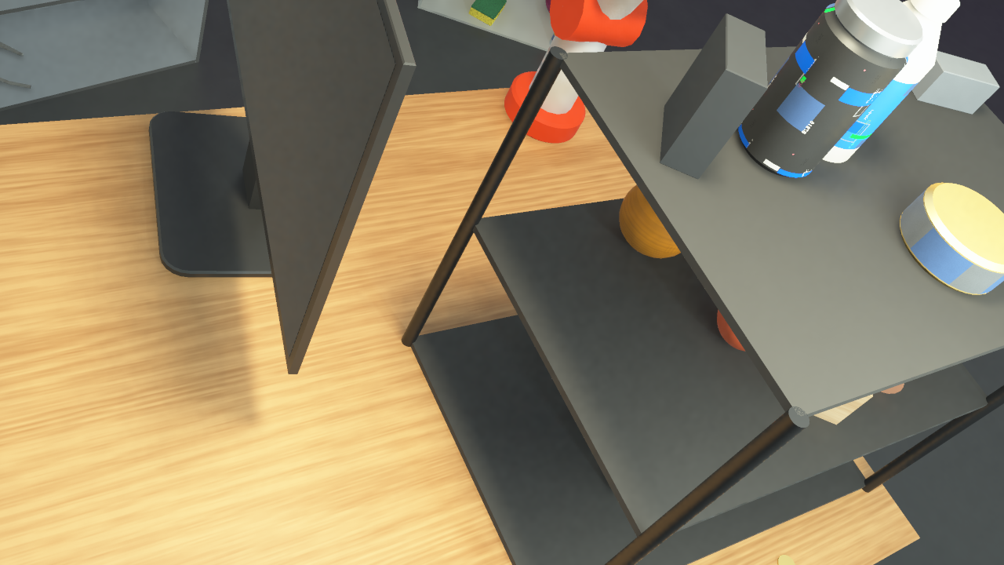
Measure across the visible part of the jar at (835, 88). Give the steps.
Real span ≈ 6.3 cm
Edge pixels: (794, 51), (863, 112)
Span in the image = √((863 − 794)² + (112 − 51)²) = 92 px
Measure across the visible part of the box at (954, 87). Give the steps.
Real span ≈ 4.5 cm
Edge pixels: (949, 108), (963, 58)
Span in the image = √((963 − 949)² + (108 − 58)²) = 52 px
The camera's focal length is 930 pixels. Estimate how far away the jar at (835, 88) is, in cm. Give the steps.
Depth = focal length × real span ÷ span in the image = 930 × 6.3 ÷ 92 = 63.7 cm
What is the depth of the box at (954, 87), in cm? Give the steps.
Depth = focal length × real span ÷ span in the image = 930 × 4.5 ÷ 52 = 80.5 cm
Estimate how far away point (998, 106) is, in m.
3.40
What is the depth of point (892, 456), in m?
2.10
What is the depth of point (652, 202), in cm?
61.7
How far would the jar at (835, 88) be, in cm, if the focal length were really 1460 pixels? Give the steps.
Depth = focal length × real span ÷ span in the image = 1460 × 6.3 ÷ 92 = 100.0 cm
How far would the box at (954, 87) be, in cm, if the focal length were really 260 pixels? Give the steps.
Depth = focal length × real span ÷ span in the image = 260 × 4.5 ÷ 52 = 22.5 cm
